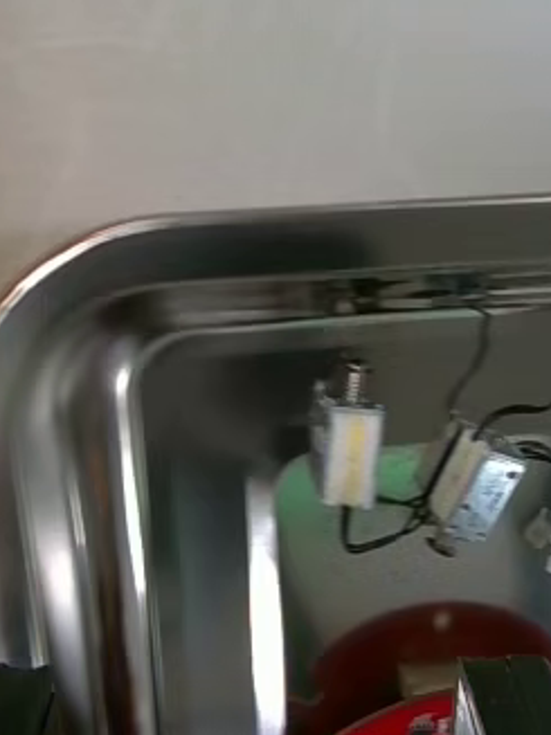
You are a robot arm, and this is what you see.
Query: What's the z-distance of the surface at 516,389 from the camera (centimetres)? A rough figure will do. Spell it out.
Result: Nineteen centimetres.
Query: What distance separates the surface at 403,64 from the camera (centimetres)? A rough figure will do. Spell it out.
Result: Seventeen centimetres.
Query: Which sits closer to the camera, the surface at 516,243 or the surface at 543,167, in this frame?
Result: The surface at 516,243.
Query: What distance separates the surface at 50,455 from the camera (centimetres)? A rough figure will do. Spell it out.
Result: Seventeen centimetres.
Query: Q: distance between the surface at 50,455 and the surface at 543,167 (centimetres)? A rough figure will do. Spell it out.
Result: Eleven centimetres.
Query: Tell me if the surface at 169,10 is beyond 6.5 centimetres from the camera. Answer yes or no.
Result: Yes.
